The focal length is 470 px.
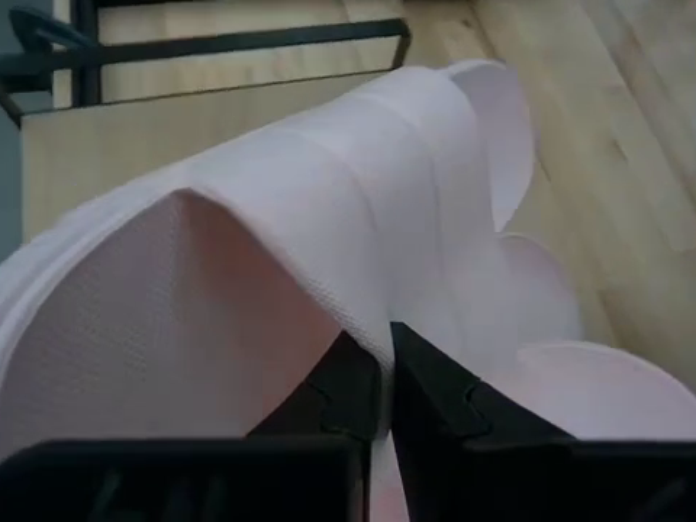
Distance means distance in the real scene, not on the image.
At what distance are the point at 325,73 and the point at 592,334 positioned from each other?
332 millimetres

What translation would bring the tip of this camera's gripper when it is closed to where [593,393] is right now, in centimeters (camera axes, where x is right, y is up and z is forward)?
(8.8, -3.1, 7.4)

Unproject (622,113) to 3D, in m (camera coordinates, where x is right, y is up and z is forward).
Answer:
(0.281, 0.150, 0.485)

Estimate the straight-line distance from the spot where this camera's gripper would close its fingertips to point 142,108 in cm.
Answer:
19.8

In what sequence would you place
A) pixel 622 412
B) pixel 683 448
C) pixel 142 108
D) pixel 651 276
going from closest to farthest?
pixel 683 448 < pixel 622 412 < pixel 142 108 < pixel 651 276

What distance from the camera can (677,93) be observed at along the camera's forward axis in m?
0.509

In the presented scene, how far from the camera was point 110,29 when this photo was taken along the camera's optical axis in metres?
0.435

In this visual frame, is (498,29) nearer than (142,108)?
No

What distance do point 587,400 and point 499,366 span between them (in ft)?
0.122

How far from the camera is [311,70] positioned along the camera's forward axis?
0.452m

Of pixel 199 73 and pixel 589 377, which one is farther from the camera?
pixel 199 73

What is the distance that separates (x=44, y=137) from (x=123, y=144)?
1.46 inches

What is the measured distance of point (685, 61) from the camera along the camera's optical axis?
20.93 inches

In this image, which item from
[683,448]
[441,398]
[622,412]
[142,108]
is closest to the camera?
[683,448]

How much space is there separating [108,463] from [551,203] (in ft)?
1.464

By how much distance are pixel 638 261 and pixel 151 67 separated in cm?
47.0

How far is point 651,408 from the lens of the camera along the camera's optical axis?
18.1cm

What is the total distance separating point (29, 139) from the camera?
223mm

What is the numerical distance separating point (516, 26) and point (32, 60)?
48.0cm

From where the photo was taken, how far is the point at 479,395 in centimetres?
6.9

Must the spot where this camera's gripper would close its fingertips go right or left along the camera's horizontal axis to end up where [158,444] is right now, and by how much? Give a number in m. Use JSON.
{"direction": "left", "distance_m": 0.021}

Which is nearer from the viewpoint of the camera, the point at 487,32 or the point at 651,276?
the point at 651,276

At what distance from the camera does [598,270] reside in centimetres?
40.5

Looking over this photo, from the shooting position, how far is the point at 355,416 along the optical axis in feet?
0.208

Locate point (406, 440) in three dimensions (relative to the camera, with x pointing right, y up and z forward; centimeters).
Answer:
(1.0, -3.2, 8.3)

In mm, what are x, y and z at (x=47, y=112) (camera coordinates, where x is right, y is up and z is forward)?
(-150, 74, 228)

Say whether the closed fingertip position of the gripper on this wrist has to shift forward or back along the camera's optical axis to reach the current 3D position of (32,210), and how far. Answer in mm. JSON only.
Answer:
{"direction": "forward", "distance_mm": 108}
